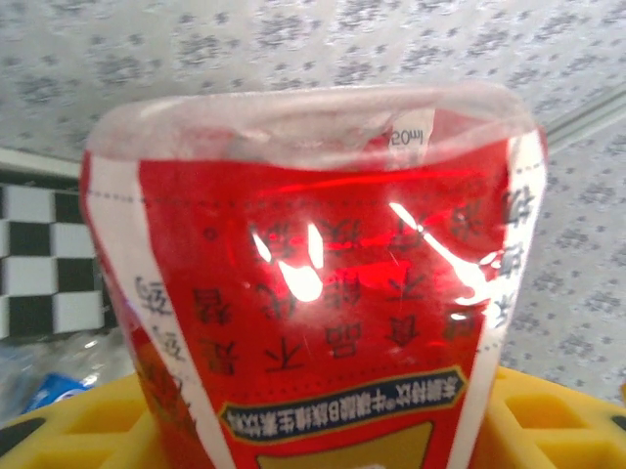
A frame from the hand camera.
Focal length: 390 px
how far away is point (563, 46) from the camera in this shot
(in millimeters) 512 mm
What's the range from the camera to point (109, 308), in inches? 16.4 in
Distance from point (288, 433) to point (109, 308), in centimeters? 42.9 cm
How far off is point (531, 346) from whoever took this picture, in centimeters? 70.3 cm
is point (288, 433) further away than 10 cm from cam no
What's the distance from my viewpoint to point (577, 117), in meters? 0.664 m
